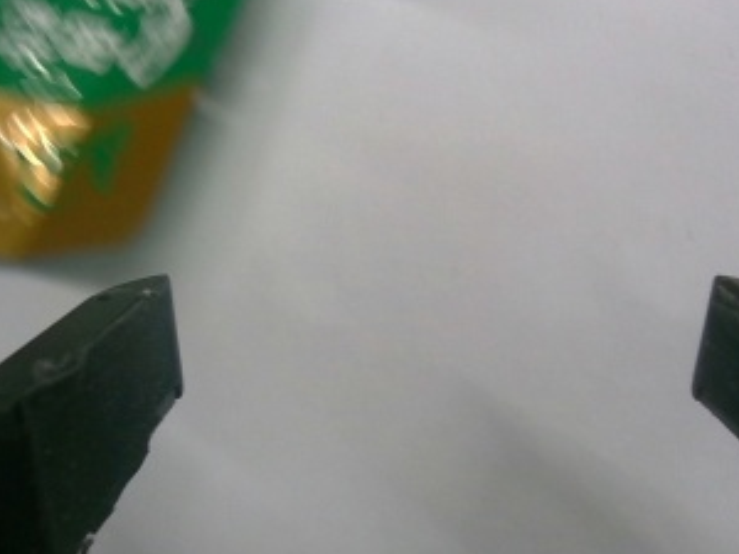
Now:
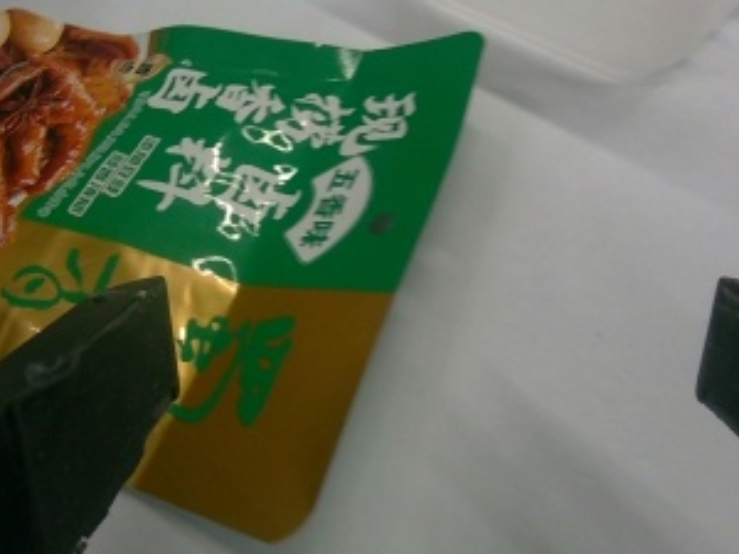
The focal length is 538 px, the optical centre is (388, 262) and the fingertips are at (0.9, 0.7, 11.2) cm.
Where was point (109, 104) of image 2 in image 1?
out of view
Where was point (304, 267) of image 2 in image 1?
[141, 91]
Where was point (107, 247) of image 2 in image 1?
out of view
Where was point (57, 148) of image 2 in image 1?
out of view
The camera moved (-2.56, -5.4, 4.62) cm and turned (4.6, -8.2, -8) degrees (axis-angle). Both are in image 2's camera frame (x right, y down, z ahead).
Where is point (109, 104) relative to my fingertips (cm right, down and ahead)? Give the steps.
Match in image 1: out of view, so can't triangulate
Depth by eye ~ 20.0 cm
Right of the camera = (x - centre x) * depth / focal length = (109 - 388) * 20.0 / 538 = -10.4 cm
Down from the camera = (y - centre y) * depth / focal length = (104 - 262) * 20.0 / 538 = -5.9 cm
From the fingertips = (right, down, depth) - fingertips = (-10.4, -5.9, 20.0) - (0.9, 0.7, 11.2) = (-11.3, -6.6, 8.8) cm
If I closed now, would that point be between the fingertips? no
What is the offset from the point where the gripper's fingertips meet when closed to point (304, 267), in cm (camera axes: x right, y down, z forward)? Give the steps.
Match in image 1: (141, 91)
Lens distortion: small
Corrected for the turn = (141, 91) rotated by (-4.6, 8.2, 8) degrees = (254, 120)
Shift in y = 120 - 267 = -147 px
Pixels from centre = 120 - 262 = -142 px
Depth = (focal length * move down - pixels from centre * move ahead) / shift = (538 * (-5.4) - (-142) * 4.62) / (-147) = (-2905.2 - (-656.04)) / (-147) = -2249.16 / (-147) = 15.3 cm
Right of the camera = (x - centre x) * depth / focal length = (304 - 388) * 15.3 / 538 = -2.4 cm
Down from the camera = (y - centre y) * depth / focal length = (267 - 262) * 15.3 / 538 = 0.1 cm
From the fingertips = (right, down, depth) - fingertips = (-2.4, 0.1, 15.3) - (0.9, 0.7, 11.2) = (-3.3, -0.6, 4.1) cm
If I closed now, would that point be between the fingertips? no
